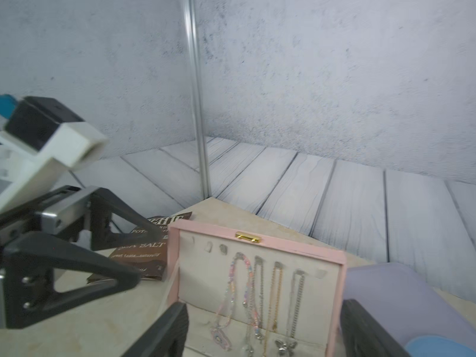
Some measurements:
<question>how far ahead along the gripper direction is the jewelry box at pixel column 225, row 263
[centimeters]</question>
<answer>14.1 cm.</answer>
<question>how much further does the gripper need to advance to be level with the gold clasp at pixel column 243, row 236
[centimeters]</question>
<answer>14.2 cm.</answer>
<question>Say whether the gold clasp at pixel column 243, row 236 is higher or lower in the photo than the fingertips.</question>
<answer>Higher.</answer>
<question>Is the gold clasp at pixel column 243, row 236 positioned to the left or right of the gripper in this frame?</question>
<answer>Left.</answer>
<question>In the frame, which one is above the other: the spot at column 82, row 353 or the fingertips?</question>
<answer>The fingertips.</answer>
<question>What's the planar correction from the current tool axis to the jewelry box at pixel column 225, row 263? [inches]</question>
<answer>2.1 in left / 4.7 in down.</answer>
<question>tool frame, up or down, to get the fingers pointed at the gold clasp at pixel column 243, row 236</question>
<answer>Down.</answer>
